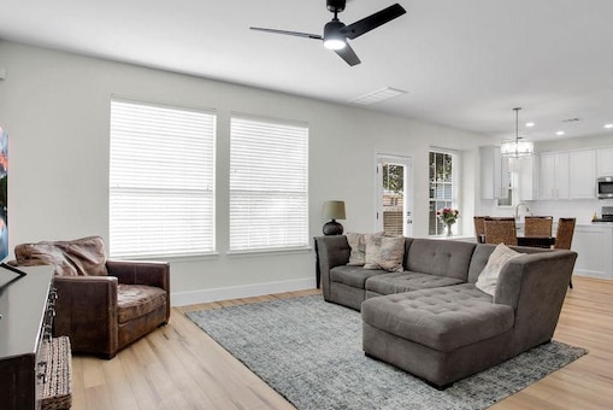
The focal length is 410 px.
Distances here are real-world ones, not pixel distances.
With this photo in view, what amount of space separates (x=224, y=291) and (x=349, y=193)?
7.69 feet

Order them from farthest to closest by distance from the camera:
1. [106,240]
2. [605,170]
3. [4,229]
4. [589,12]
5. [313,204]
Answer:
[605,170] → [313,204] → [106,240] → [589,12] → [4,229]

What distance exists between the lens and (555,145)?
867 centimetres

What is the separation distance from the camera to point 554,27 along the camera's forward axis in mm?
3301

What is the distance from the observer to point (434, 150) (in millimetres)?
7496

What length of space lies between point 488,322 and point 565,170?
7346mm

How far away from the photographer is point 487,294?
10.7ft

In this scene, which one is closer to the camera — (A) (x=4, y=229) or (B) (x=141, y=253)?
(A) (x=4, y=229)

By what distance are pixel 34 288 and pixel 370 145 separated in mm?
5101

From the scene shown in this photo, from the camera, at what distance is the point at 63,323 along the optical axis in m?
3.09

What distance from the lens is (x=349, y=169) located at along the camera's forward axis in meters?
6.09

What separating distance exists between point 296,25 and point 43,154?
2.68 meters

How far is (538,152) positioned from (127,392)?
920 cm

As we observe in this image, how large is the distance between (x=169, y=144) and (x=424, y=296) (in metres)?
3.20

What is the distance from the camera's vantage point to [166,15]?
322 centimetres

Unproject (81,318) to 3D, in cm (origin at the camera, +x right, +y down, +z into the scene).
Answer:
(-167, 84, 308)

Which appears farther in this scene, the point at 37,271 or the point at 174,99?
the point at 174,99

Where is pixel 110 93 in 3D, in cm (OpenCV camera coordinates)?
(-203, -115, 427)

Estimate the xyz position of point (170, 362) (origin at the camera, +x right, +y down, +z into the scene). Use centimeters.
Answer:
(-99, 115, 301)

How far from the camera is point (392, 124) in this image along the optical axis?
263 inches

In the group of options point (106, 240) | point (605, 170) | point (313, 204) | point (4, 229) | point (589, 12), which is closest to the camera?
point (4, 229)

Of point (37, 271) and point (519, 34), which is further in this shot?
point (519, 34)

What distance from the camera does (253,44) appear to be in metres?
3.76
